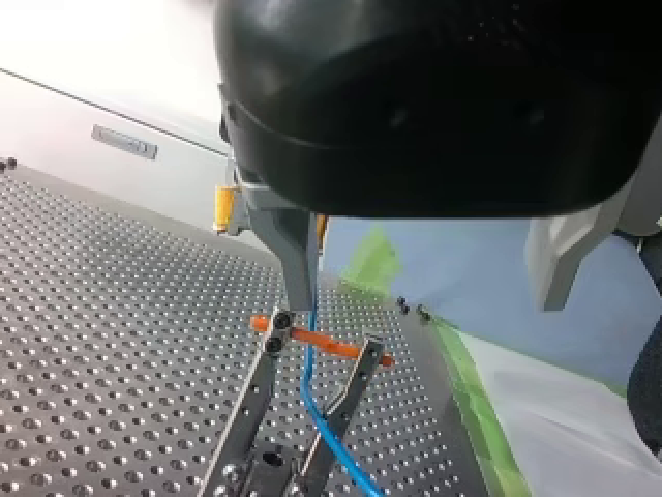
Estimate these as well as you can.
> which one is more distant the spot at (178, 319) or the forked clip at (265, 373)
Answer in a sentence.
Given the spot at (178, 319) and the forked clip at (265, 373), the farther one from the lens is the spot at (178, 319).
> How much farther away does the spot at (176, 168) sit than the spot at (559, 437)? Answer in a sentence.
From the viewpoint, the spot at (176, 168) is farther than the spot at (559, 437) by approximately 0.632 metres.
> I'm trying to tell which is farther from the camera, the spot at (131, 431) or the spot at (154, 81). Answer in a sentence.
When the spot at (131, 431) and the spot at (154, 81) are compared by camera distance, the farther is the spot at (154, 81).
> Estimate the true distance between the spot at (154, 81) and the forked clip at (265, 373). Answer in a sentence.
The real-world distance between the spot at (154, 81) and the forked clip at (265, 373) is approximately 1.175 metres.
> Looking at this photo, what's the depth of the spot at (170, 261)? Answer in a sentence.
The camera sees the spot at (170, 261) at a depth of 0.656 metres.
